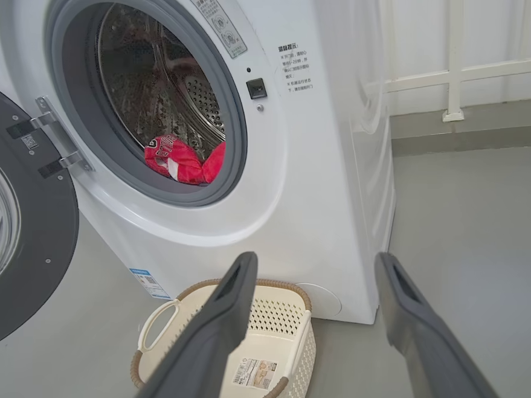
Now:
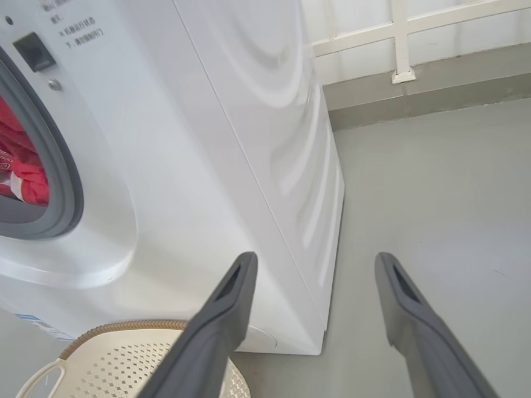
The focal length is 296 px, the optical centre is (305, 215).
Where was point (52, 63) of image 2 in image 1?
[265, 96]
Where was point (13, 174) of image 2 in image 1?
[170, 160]
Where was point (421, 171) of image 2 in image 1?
[464, 197]
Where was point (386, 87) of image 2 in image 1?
[438, 124]
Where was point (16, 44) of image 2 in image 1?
[247, 83]
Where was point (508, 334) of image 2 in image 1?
[530, 327]
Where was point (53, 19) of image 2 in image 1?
[287, 76]
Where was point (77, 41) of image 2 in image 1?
[295, 89]
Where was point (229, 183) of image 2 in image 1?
[348, 177]
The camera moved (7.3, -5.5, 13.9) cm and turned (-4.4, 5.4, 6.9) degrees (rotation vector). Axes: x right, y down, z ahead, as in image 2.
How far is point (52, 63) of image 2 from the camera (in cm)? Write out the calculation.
Match in image 1: (265, 96)
Lens distortion: too large to triangulate
Estimated depth ≈ 19.3 cm
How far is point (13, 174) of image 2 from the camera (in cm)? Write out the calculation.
Match in image 1: (170, 160)
Lens distortion: too large to triangulate
Estimated depth ≈ 37.7 cm
